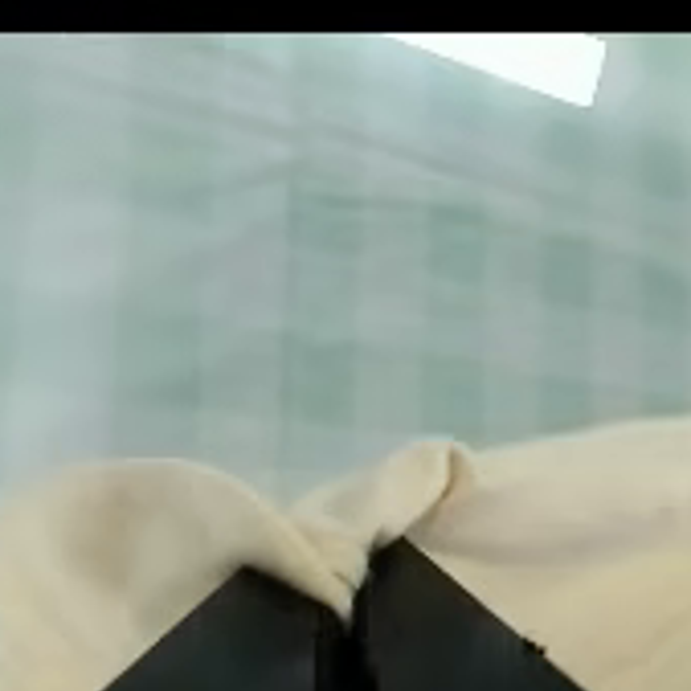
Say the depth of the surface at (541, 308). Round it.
Looks like 54 cm.
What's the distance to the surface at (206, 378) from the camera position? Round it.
It's 42 cm away.
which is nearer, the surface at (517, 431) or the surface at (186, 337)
The surface at (186, 337) is closest.
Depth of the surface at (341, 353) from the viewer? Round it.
I'd say 46 cm.
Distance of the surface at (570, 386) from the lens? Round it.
Estimated at 54 cm.
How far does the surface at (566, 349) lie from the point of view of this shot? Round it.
Estimated at 54 cm.
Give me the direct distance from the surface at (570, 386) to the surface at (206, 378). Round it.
About 22 cm apart.
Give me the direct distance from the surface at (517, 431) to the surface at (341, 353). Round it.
Approximately 11 cm.
